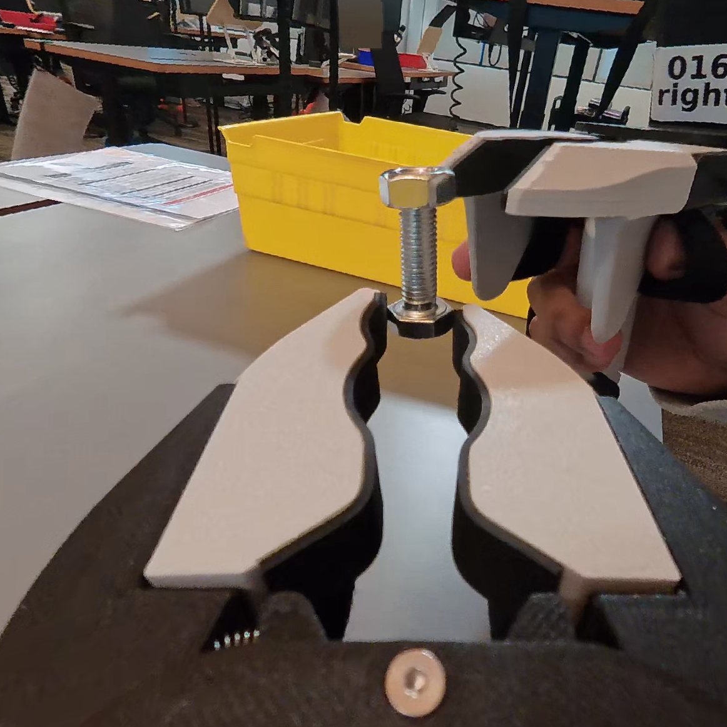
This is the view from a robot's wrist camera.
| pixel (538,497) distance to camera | 0.072 m |
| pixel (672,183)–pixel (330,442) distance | 0.112 m |
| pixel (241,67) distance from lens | 2.275 m |
